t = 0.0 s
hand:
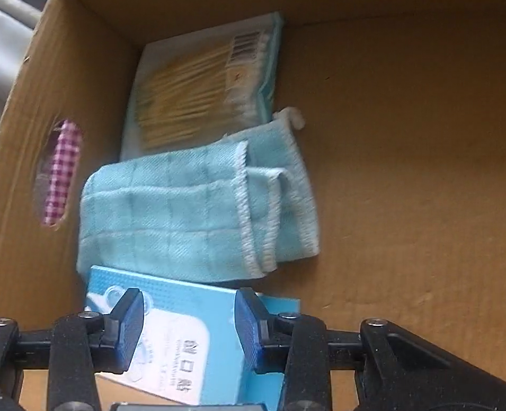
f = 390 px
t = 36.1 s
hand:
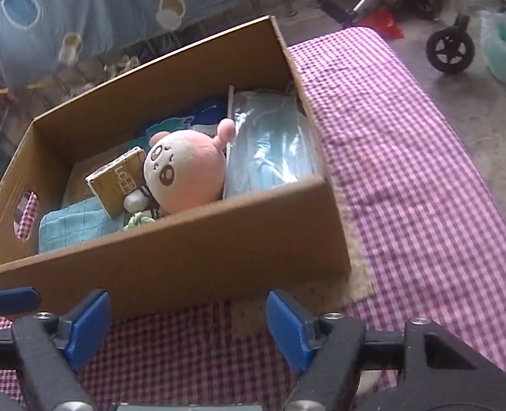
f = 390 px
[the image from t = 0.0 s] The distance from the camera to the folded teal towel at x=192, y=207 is 22.5 centimetres.
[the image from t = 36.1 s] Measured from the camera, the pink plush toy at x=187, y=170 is 36.6 centimetres away.
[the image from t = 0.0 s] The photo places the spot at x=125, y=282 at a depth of 22.5 centimetres.
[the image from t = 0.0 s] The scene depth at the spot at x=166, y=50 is 28.5 centimetres.
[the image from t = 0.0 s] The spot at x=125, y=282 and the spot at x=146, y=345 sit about 4.0 centimetres from each other.
